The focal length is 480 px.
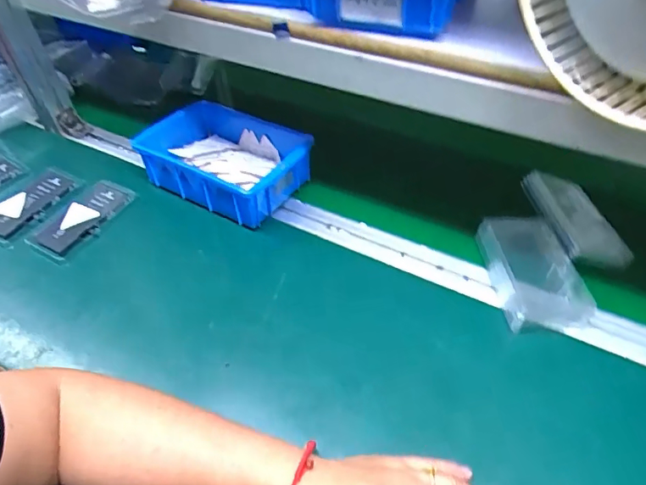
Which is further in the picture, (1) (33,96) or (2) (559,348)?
(1) (33,96)

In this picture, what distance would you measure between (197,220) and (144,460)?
1.038ft

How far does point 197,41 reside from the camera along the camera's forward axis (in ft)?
1.714

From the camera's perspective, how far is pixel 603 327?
1.495 feet

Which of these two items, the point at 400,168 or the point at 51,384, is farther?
the point at 400,168

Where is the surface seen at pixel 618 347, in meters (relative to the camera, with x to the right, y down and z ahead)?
(0.278, 0.098, 0.449)

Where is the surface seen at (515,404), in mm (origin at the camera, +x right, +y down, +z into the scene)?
(172, 145, 428)

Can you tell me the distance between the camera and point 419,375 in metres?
0.446

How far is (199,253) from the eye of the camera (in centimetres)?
57.3

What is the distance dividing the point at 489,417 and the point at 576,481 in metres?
0.078

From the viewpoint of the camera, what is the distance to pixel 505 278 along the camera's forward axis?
20.19 inches

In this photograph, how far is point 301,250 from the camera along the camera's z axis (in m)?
0.553

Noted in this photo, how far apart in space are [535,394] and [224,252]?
35.8 cm

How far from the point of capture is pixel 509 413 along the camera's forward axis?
42.6 cm

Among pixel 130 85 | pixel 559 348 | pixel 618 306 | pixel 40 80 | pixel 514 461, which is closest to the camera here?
pixel 514 461

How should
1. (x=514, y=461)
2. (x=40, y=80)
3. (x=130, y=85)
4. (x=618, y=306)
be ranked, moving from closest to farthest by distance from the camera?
(x=514, y=461) < (x=618, y=306) < (x=40, y=80) < (x=130, y=85)

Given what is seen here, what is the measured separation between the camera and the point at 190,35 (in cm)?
52.7

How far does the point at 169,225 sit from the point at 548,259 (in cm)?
43.8

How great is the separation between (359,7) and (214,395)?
0.367m

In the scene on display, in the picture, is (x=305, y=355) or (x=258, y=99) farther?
(x=258, y=99)

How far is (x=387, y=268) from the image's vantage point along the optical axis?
0.536m

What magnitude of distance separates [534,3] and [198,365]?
41.1cm

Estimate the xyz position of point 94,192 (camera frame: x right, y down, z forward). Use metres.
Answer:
(-0.304, -0.066, 0.635)
